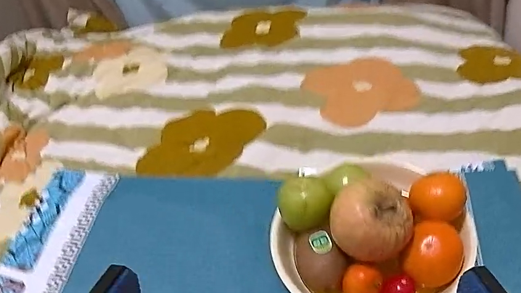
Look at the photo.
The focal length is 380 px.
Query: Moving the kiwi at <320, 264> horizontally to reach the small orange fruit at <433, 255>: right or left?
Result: Right.
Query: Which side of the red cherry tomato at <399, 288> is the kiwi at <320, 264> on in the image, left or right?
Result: Left.
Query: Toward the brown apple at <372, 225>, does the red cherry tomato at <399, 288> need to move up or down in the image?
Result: Up.
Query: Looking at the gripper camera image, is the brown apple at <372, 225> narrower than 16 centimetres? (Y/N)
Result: Y.
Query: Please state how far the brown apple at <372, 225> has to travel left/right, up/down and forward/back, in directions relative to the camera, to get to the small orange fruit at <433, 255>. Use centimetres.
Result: Right by 5.9 centimetres, down by 3.0 centimetres, forward by 1.2 centimetres.
